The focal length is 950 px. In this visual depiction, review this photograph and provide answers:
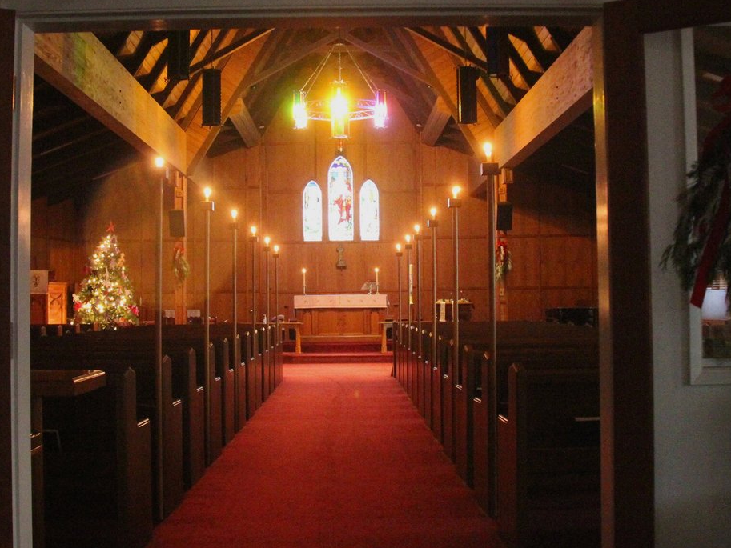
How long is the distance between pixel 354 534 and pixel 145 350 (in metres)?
2.08

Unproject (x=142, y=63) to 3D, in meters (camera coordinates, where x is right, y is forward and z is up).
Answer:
(-2.56, 10.76, 2.41)

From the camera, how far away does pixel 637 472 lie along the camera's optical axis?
262cm

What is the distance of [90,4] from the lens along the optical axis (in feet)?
8.76

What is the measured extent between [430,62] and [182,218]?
22.1ft

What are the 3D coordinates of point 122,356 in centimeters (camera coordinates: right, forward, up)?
(-128, 498, -44)

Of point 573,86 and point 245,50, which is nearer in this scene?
point 573,86

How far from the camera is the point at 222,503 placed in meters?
4.81

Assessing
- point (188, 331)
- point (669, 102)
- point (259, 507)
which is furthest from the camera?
point (188, 331)

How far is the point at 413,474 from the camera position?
5.64m

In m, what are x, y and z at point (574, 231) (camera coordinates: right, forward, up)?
(4.02, 18.34, 0.82)

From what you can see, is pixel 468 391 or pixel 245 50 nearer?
pixel 468 391

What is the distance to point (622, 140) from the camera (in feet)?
8.75

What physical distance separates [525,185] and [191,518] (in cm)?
1455

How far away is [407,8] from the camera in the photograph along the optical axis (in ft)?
8.89

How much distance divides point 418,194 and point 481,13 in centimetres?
1625

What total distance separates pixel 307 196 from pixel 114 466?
15.4m

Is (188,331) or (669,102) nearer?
(669,102)

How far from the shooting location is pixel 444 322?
34.8ft

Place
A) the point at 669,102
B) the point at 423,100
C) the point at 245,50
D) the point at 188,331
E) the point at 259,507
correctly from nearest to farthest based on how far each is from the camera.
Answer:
the point at 669,102 < the point at 259,507 < the point at 188,331 < the point at 245,50 < the point at 423,100

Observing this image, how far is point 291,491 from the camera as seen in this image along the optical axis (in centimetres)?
511

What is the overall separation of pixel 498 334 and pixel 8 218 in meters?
5.67

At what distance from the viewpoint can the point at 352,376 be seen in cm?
1293
